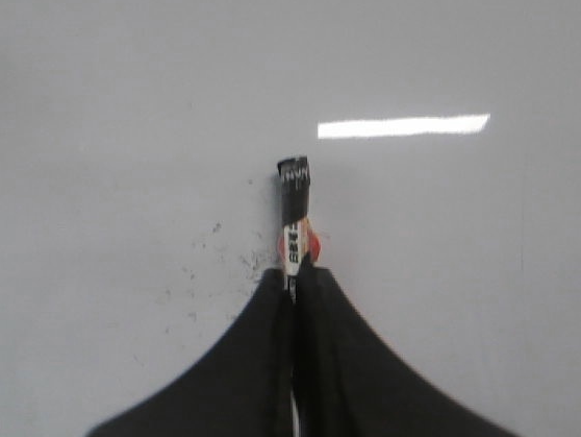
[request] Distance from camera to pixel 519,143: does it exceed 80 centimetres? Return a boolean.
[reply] false
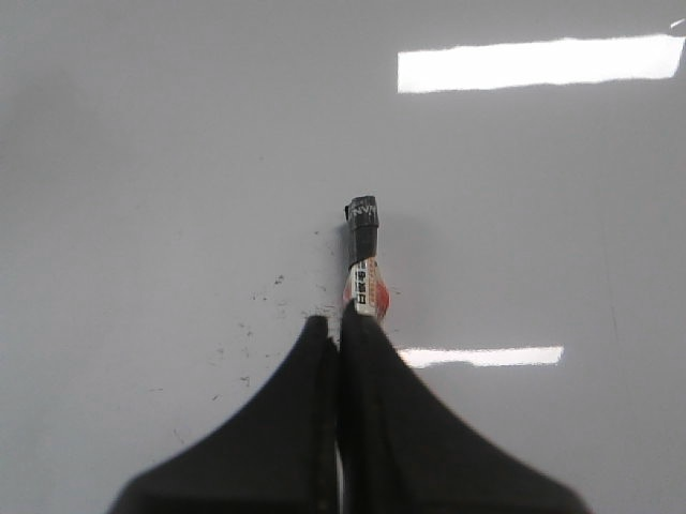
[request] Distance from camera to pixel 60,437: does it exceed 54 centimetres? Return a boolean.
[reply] false
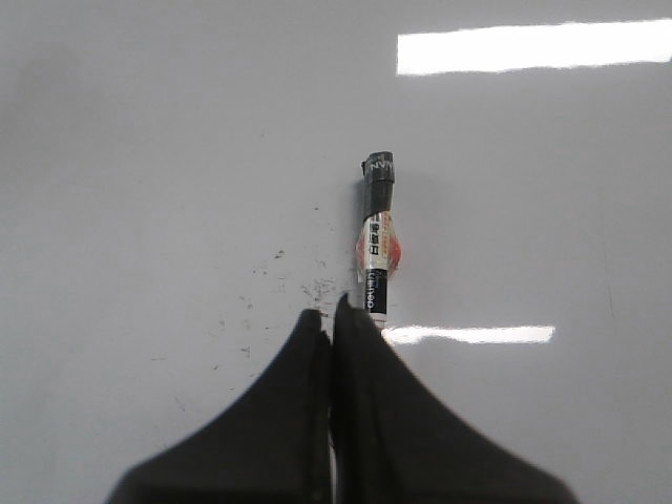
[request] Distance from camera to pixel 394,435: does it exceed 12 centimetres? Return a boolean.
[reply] false
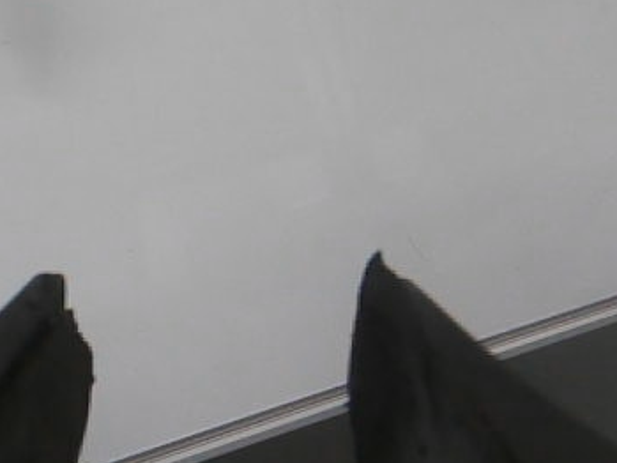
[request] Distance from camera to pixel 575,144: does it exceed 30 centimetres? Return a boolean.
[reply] true
